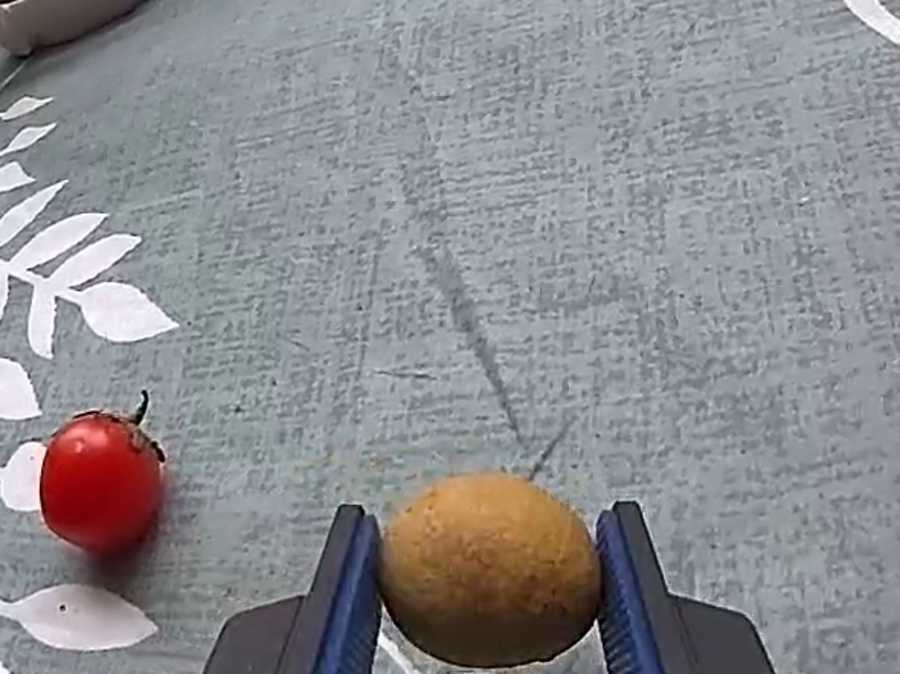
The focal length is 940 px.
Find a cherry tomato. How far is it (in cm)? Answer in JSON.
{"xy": [101, 485], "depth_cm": 17.2}
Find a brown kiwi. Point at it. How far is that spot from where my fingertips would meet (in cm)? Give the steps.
Where the fingertips would meet: pixel (497, 551), depth ≈ 12.9 cm
Brown kiwi: pixel (490, 572), depth ≈ 10.8 cm
Forward = object depth - fingertip depth = 10.8 - 12.9 = -2.1 cm
Right of the fingertips ≈ -0.1 cm
Down from the fingertips ≈ -0.3 cm
Distance = √(forward² + right² + down²) = √((-2.1)² + (-0.1)² + (-0.3)²) = 2.1 cm
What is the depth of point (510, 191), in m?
0.211
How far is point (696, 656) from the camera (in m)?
0.090
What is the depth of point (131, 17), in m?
0.389
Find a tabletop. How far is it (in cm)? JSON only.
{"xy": [803, 234], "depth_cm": 17.4}
